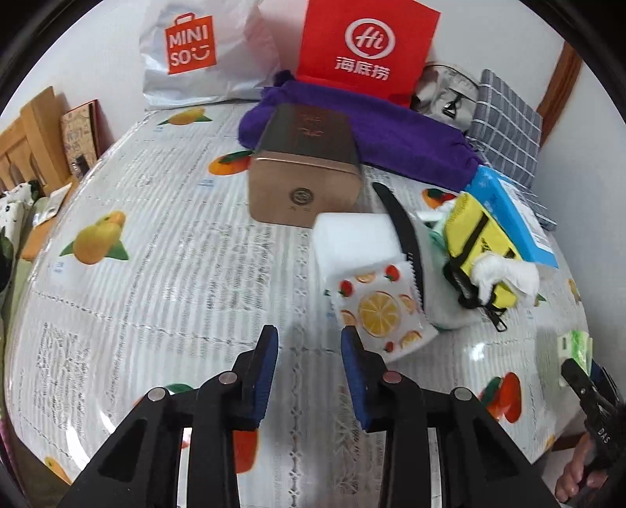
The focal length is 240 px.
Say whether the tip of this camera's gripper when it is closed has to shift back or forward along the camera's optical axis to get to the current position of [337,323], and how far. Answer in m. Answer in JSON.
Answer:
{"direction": "forward", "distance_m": 0.028}

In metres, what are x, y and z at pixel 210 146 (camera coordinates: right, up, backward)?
(-0.119, 0.152, -0.246)

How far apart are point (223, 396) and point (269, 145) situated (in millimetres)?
158

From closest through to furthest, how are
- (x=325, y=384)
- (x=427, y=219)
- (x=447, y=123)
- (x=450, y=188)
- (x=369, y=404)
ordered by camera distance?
(x=369, y=404), (x=325, y=384), (x=427, y=219), (x=450, y=188), (x=447, y=123)

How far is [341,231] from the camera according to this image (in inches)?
6.19

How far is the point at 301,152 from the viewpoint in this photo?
0.153 metres

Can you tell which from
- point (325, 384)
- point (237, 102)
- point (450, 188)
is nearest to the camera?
point (325, 384)

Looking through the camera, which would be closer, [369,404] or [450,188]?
[369,404]

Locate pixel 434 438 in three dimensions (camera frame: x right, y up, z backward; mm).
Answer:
(91, -121, -125)

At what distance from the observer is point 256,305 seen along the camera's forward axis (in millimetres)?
156

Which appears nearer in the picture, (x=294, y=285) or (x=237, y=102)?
(x=294, y=285)

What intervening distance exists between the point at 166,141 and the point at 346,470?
0.388 meters

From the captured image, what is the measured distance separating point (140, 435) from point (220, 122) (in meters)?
0.361

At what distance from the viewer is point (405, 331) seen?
143mm

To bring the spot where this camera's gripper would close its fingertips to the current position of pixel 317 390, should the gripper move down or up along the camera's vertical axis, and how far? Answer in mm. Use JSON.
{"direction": "down", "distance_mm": 38}

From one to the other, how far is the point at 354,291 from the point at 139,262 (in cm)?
16.3

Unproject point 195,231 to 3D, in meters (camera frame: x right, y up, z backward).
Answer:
(-0.093, 0.033, -0.180)

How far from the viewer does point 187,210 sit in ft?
0.626

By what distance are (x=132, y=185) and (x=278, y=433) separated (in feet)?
0.883

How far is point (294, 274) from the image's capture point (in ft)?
0.571

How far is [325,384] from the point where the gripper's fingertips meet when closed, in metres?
0.037

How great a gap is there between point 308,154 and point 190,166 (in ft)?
0.493

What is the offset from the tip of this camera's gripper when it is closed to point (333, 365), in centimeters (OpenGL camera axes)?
(1.6, -2.5, -1.4)

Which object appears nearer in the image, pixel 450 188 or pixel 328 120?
pixel 328 120

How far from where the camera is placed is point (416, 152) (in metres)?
0.249

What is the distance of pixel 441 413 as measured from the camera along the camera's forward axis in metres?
0.061

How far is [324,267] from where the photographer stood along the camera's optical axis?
16.1 centimetres
